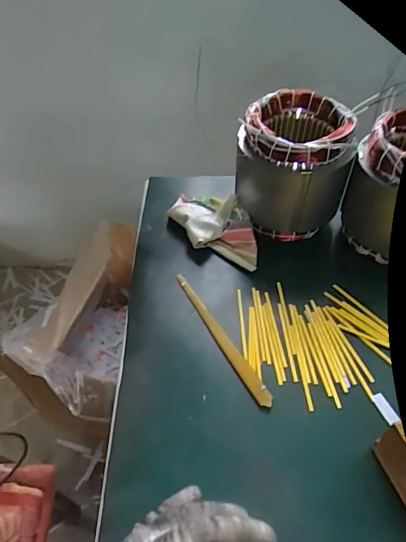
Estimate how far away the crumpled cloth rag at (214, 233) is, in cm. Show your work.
Opposite edges: (167, 212), (257, 251)
Actual size ≈ 14.6 cm
Size in the image = √((257 - 167)² + (251 - 212)²) = 98 px
Focal length ≈ 410 px
Depth = focal length × actual size / size in the image = 410 × 14.6 / 98 = 61.1 cm
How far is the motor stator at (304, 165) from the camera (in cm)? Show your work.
Opposite edges: (293, 89), (293, 241)
Actual size ≈ 21.9 cm
Size in the image = 241 - 89 = 152 px
Depth = focal length × actual size / size in the image = 410 × 21.9 / 152 = 59.1 cm
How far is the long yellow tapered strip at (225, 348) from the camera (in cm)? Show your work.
Opposite edges: (177, 275), (270, 408)
Actual size ≈ 20.4 cm
Size in the image = √((270 - 177)² + (408 - 275)²) = 162 px
Depth = focal length × actual size / size in the image = 410 × 20.4 / 162 = 51.6 cm
